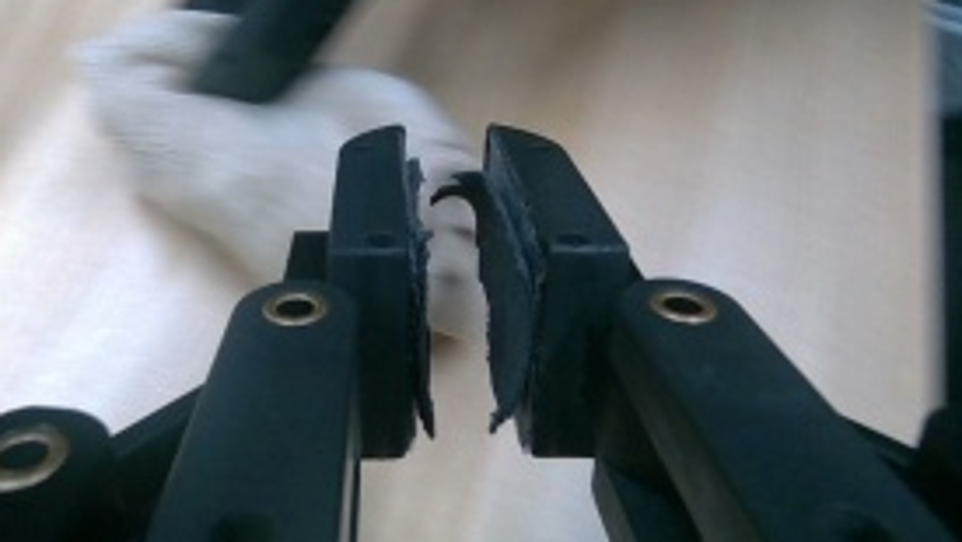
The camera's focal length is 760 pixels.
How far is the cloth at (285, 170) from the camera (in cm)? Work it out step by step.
Real size: about 4.6 cm
Endpoints: (249, 275), (322, 67)
Size in pixels = sqrt((322 - 249)^2 + (275 - 67)^2) = 220 px
Distance from the camera = focal length * real size / size in pixels = 760 * 4.6 / 220 = 15.9 cm
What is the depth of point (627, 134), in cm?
18.8
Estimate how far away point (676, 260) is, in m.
0.170
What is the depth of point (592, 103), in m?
0.193
